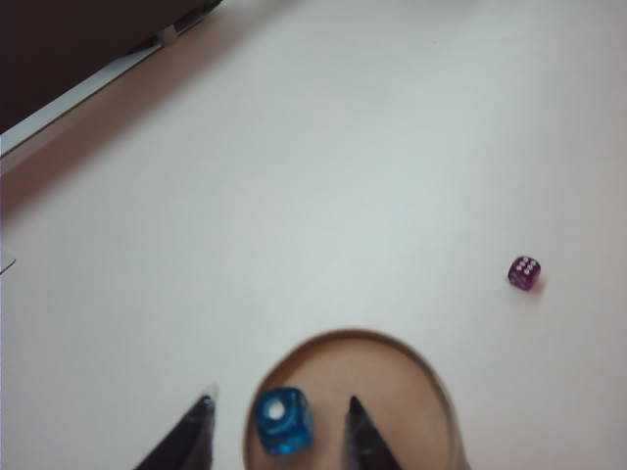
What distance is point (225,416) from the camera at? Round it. Approx. 21 cm
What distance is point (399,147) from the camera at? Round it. Approx. 33 cm
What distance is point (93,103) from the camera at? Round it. Approx. 47 cm
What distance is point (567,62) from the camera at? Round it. Approx. 36 cm
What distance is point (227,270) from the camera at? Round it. Approx. 28 cm
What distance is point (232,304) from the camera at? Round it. Approx. 26 cm
